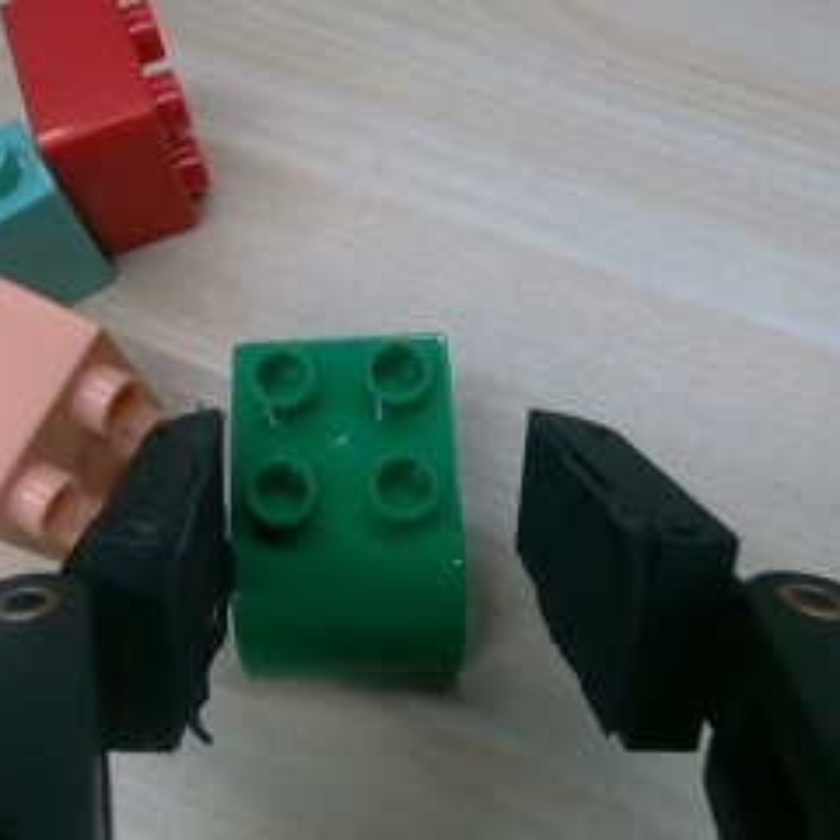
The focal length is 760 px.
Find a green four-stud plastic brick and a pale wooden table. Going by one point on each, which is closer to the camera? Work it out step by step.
Green four-stud plastic brick: at (351, 509), depth: about 8.9 cm
Pale wooden table: at (796, 211), depth: about 13.5 cm
Compare the depths: 8.9 < 13.5
Answer: green four-stud plastic brick
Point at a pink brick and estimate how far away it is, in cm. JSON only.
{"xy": [5, 428], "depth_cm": 9.9}
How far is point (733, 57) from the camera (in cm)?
14.7
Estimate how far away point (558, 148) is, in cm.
14.3
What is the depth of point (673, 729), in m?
0.07
